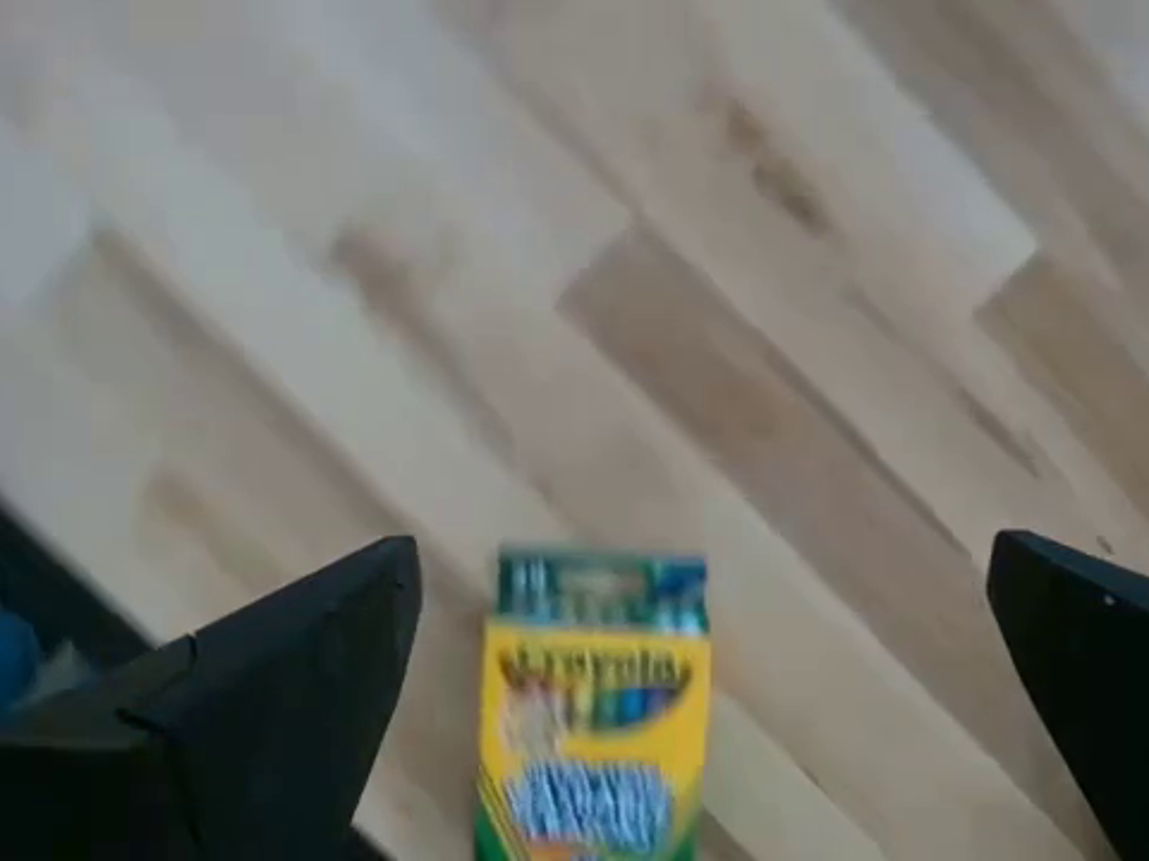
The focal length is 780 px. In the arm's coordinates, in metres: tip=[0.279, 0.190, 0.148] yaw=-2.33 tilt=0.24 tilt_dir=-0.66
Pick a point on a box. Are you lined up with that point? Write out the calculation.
Box: at (590, 716)
Spot straight below the gripper: (681, 429)
Error right in the picture ≈ -0.029 m
Error up in the picture ≈ -0.087 m
Picture right, in the arm's axes = (cos(yaw), sin(yaw)) = (cos(-2.33), sin(-2.33)) = (-0.688, -0.725)
Picture up, in the arm's axes = (-sin(yaw), cos(yaw)) = (0.725, -0.688)
Move = error right × picture right + error up × picture up = -0.029 × (-0.688, -0.725) + (-0.087) × (0.725, -0.688) = (-0.043, 0.081) m
New position = tip + move = (0.279, 0.190) + (-0.043, 0.081) = (0.236, 0.271) m
Length of the move = √((-0.043)² + 0.081²) = 0.092 m
Lined up (within 0.02 m)? 0.092 ≥ 0.02, so no
